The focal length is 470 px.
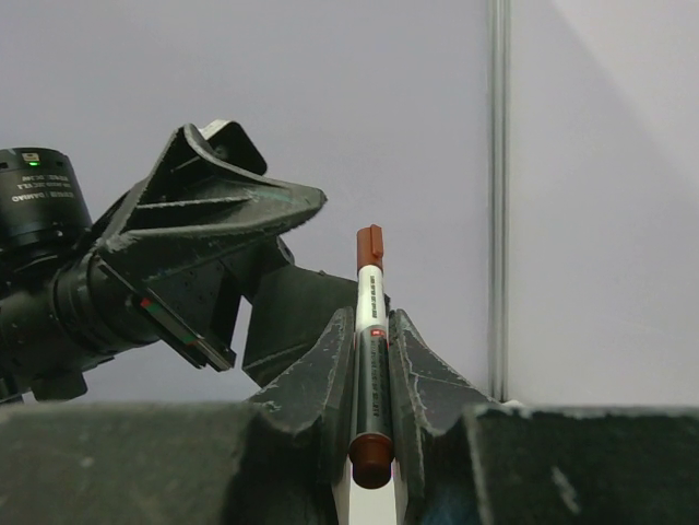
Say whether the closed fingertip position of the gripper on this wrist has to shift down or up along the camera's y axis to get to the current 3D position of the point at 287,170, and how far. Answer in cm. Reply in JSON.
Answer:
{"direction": "up", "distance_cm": 16.0}

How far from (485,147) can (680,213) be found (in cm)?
36.6

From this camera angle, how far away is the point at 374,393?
0.364 feet

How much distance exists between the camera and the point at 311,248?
0.777 metres

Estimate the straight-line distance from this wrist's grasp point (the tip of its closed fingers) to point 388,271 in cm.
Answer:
70.4

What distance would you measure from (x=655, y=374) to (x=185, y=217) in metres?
0.775

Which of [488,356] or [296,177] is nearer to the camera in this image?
[296,177]

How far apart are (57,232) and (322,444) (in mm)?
250

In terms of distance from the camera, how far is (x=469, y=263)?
933 mm

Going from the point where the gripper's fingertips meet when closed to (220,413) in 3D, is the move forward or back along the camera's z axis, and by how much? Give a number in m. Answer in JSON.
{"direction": "back", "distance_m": 0.114}

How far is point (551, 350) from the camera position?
88.8 centimetres

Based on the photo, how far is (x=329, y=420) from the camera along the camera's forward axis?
71 mm

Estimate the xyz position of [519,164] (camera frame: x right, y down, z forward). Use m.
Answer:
(0.326, -0.188, 0.886)

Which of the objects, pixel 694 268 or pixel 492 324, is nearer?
pixel 694 268

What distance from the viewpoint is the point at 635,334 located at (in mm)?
731

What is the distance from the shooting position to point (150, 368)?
0.695m

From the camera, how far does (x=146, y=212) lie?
0.637 feet

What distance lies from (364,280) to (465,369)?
85.9 cm

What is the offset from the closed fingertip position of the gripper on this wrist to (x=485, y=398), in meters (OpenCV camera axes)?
(0.015, 0.005, -0.073)

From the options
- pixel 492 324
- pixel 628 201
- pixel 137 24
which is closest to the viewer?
pixel 137 24

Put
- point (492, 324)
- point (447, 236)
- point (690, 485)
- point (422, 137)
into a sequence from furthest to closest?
point (492, 324) → point (447, 236) → point (422, 137) → point (690, 485)

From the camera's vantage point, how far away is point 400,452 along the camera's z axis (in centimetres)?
8.9

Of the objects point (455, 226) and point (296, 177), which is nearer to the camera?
point (296, 177)

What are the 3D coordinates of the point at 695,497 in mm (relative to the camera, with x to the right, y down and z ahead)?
(23, 15, 29)

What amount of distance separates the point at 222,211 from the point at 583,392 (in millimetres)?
840

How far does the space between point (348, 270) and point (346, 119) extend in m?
0.249

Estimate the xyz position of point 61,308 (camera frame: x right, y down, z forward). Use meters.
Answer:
(-0.144, 0.023, 0.244)
